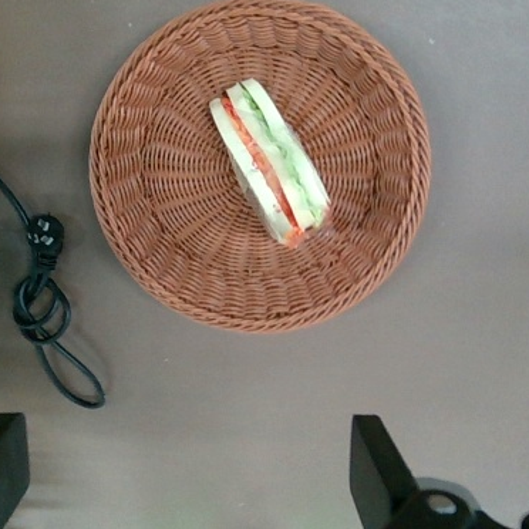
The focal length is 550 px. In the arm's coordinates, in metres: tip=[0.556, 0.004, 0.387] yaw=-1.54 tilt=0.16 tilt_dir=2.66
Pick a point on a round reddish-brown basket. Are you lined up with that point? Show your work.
Round reddish-brown basket: pixel (181, 225)
Spot straight below the gripper: (246, 195)
Error right in the image ≈ -0.065 m
Error up in the image ≈ -0.040 m
Image right, in the arm's axes = (cos(yaw), sin(yaw)) = (cos(-1.54), sin(-1.54)) = (0.031, -1.000)
Image up, in the arm's axes = (-sin(yaw), cos(yaw)) = (1.000, 0.031)
Move = error right × image right + error up × image up = -0.065 × (0.031, -1.000) + (-0.040) × (1.000, 0.031) = (-0.042, 0.064) m
New position = tip + move = (0.556, 0.004) + (-0.042, 0.064) = (0.514, 0.068) m
Length of the move = √((-0.042)² + 0.064²) = 0.077 m
Lined up (within 0.02 m)? 0.077 ≥ 0.02, so no
